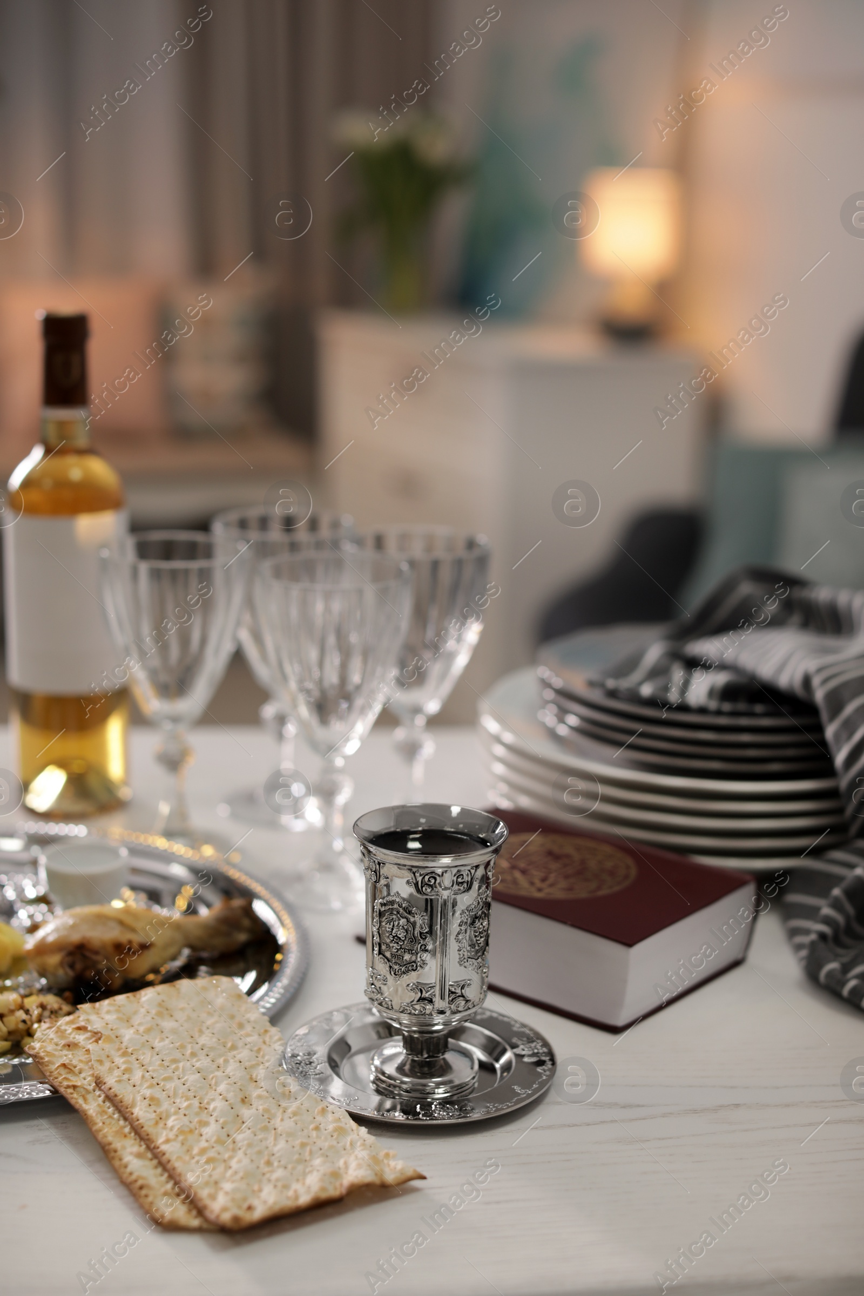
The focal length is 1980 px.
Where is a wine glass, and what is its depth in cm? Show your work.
Location: (332, 677)
Edges: (332, 549), (332, 908)
Apparent size = 908 - 549 = 359 px
True size ≈ 19.5 cm
Distance = focal length × true size / apparent size = 1980 × 19.5 / 359 = 107.5 cm
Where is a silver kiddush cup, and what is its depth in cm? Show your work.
Location: (426, 940)
Edges: (421, 1098), (432, 805)
Apparent size = √((432 - 421)² + (1098 - 805)²) = 293 px
True size ≈ 12.9 cm
Distance = focal length × true size / apparent size = 1980 × 12.9 / 293 = 87.2 cm
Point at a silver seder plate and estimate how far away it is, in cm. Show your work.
Location: (364, 1032)
Edges: (284, 1060), (553, 1073)
Apparent size = √((553 - 284)² + (1073 - 1060)²) = 269 px
True size ≈ 12.2 cm
Distance = focal length × true size / apparent size = 1980 × 12.2 / 269 = 89.8 cm
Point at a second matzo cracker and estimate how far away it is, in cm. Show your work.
Location: (228, 1105)
Edges: (104, 1003), (342, 1195)
Apparent size = √((342 - 104)² + (1195 - 1003)²) = 306 px
True size ≈ 13.0 cm
Distance = focal length × true size / apparent size = 1980 × 13.0 / 306 = 84.1 cm
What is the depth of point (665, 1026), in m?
0.964
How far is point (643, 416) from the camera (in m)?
3.053
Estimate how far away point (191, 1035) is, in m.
0.891
